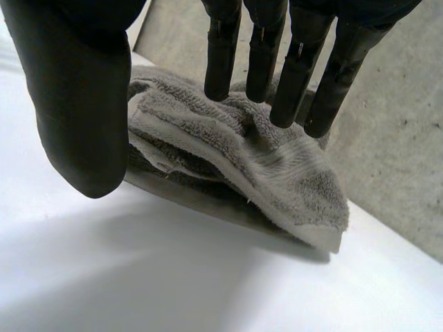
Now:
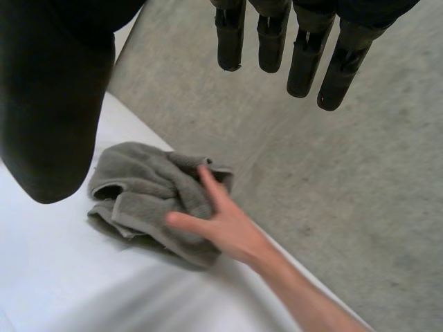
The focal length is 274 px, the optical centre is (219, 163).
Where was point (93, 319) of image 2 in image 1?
out of view
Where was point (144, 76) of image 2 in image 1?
[180, 25]
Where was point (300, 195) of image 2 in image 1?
[426, 151]
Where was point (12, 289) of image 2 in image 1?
out of view
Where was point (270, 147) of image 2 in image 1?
[368, 85]
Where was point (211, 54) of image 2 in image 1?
out of view
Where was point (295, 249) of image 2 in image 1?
[423, 237]
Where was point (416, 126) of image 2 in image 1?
out of view
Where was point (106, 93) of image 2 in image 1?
[137, 55]
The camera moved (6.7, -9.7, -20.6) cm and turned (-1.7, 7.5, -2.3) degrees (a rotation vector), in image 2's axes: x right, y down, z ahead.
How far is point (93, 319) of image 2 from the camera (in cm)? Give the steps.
Match in image 1: out of view, so can't triangulate
Depth by eye ≈ 27.4 cm
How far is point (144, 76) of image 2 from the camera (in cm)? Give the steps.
Match in image 1: (180, 25)
Lens distortion: small
Corrected for the turn = (180, 25) rotated by (1.7, -7.5, 2.3) degrees = (148, 8)
Disparity in y = 8 - 76 = -68 px
Pixels from centre = 8 - 163 = -155 px
Depth = (focal length × move down - pixels from centre × move ahead) / disparity = (274 × (-9.7) - (-155) × (-20.6)) / (-68) = (-2657.8 - 3193) / (-68) = -5850.8 / (-68) = 86.0 cm
